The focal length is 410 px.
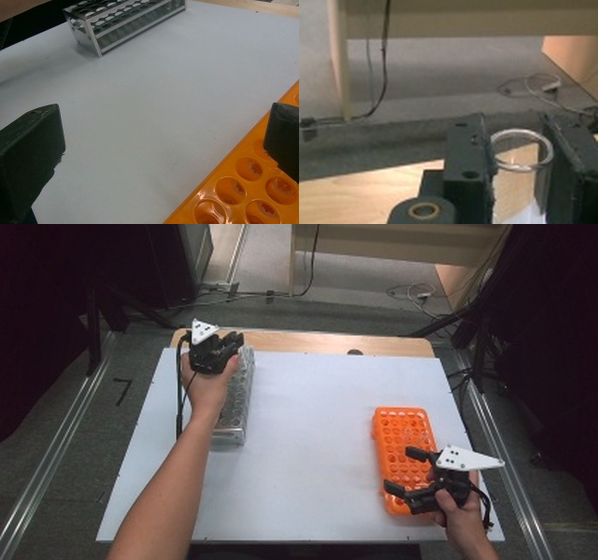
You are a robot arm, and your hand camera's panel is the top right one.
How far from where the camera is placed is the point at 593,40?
189.0cm

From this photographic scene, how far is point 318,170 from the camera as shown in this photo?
1338mm

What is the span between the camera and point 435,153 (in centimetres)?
146.2

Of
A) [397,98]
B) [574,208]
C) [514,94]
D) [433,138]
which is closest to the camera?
[574,208]

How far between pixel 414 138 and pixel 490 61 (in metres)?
0.84

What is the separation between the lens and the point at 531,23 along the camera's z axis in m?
1.63

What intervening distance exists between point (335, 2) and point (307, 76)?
584 millimetres

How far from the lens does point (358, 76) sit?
1.71 meters

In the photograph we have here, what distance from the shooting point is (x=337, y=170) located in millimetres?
1345

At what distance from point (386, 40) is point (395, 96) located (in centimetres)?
37.3

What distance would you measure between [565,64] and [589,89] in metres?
0.24

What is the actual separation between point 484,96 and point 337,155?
73.4 cm

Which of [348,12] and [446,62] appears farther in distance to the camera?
[446,62]

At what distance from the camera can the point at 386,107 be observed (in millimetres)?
1699

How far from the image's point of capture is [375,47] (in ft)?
6.01

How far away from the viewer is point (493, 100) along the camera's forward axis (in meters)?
1.83

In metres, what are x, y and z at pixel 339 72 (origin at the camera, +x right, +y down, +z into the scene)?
(-0.395, -0.141, 1.524)

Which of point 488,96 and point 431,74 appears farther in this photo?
point 431,74

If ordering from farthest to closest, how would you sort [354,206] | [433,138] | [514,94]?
[514,94] → [433,138] → [354,206]

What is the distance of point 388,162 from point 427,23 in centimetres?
51.6

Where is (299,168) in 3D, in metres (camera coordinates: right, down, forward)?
(-0.480, 0.185, 1.337)

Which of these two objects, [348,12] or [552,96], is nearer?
[348,12]

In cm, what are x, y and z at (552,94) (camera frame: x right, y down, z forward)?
(49.2, -7.8, 191.9)
